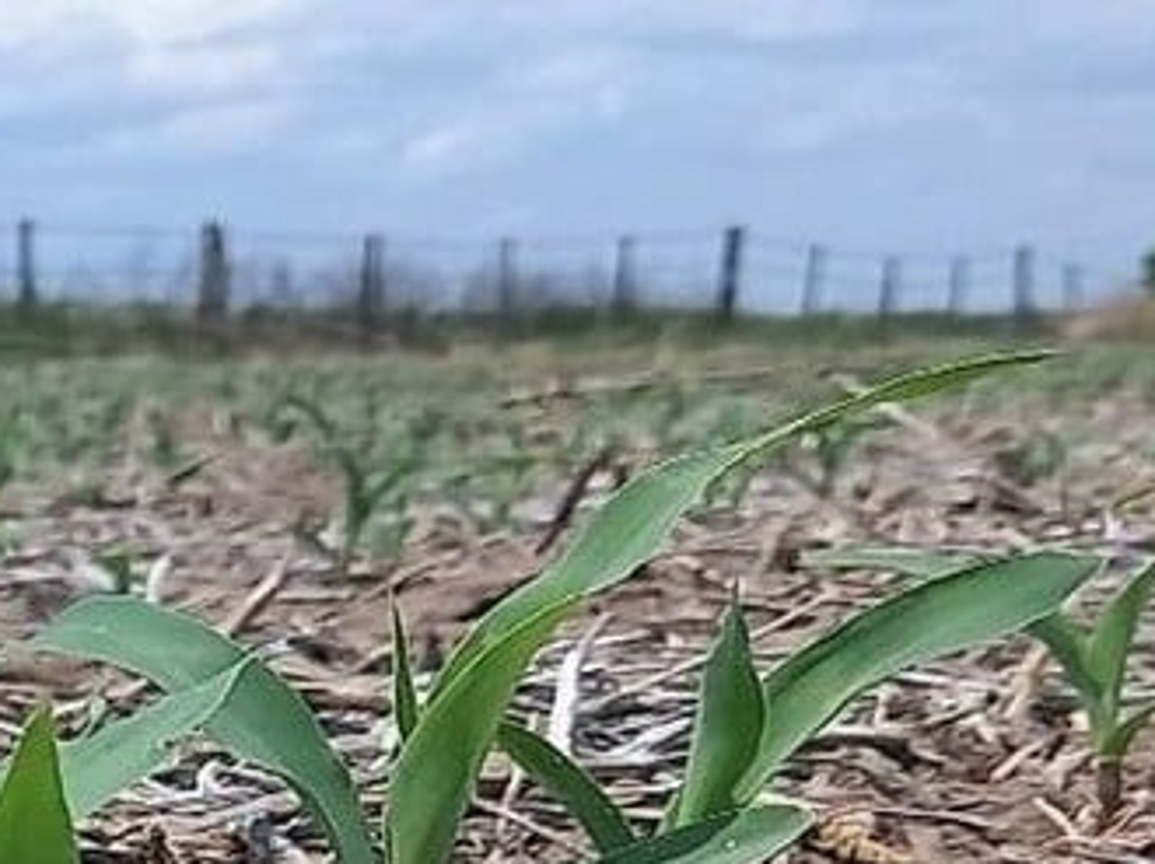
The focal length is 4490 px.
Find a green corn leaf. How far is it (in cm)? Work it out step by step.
Position in the image: (547, 606)
Edge pixels: (386, 816), (1044, 355)
Apparent size = sqrt((1044 - 386)^2 + (816 - 355)^2) = 803 px
True size ≈ 14.2 cm
Depth = focal length * true size / apparent size = 4490 * 14.2 / 803 = 79.4 cm
